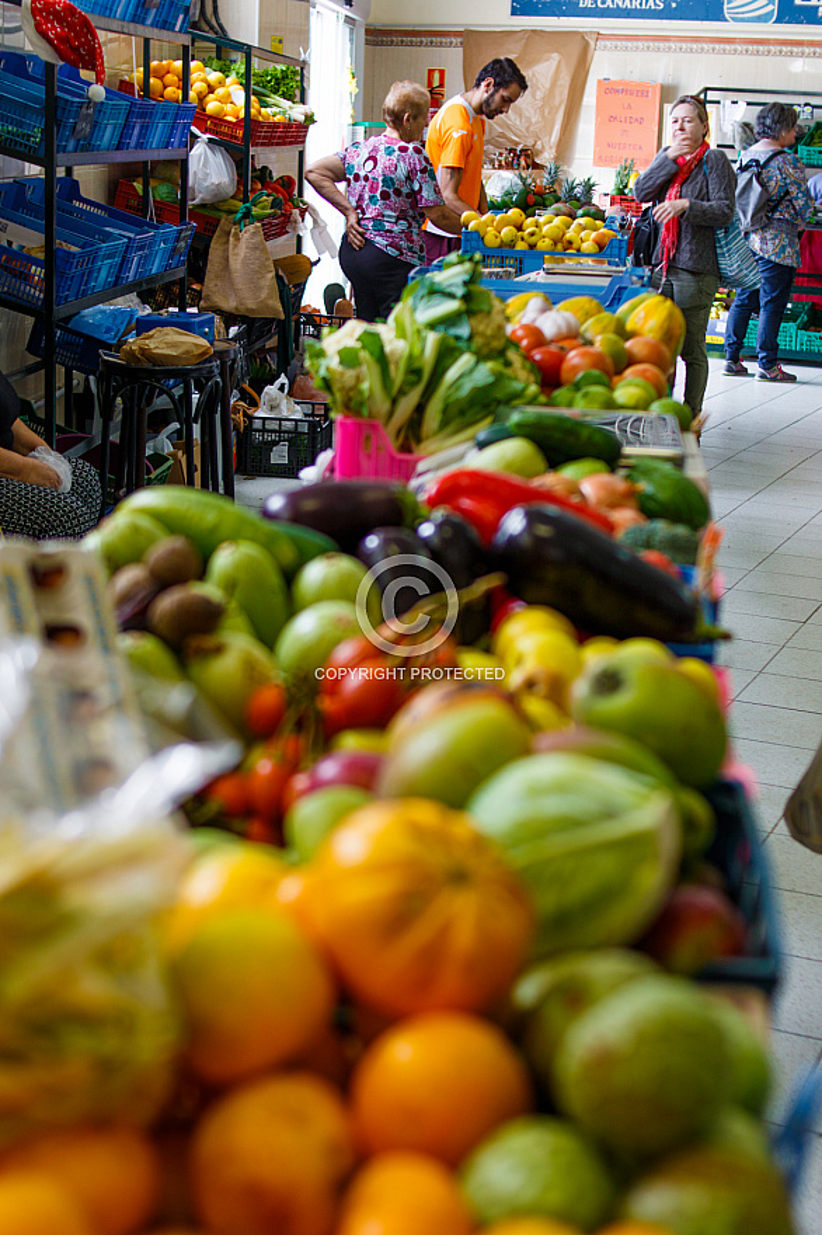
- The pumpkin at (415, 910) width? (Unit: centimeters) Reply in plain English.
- The pumpkin at (415, 910) is roughly 12.0 centimeters across.
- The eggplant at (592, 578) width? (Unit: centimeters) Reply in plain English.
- The eggplant at (592, 578) is roughly 7.0 centimeters across.
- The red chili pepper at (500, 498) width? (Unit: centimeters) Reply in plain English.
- The red chili pepper at (500, 498) is roughly 5.9 centimeters across.
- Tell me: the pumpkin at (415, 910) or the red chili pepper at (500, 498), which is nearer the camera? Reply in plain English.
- In the comparison between the pumpkin at (415, 910) and the red chili pepper at (500, 498), the closer to the camera is the pumpkin.
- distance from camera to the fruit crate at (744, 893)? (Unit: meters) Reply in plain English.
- The camera is separated from the fruit crate at (744, 893) by 1.057 meters.
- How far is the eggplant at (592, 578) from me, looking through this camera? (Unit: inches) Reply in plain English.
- The eggplant at (592, 578) lies at roughly 51.4 inches from the camera.
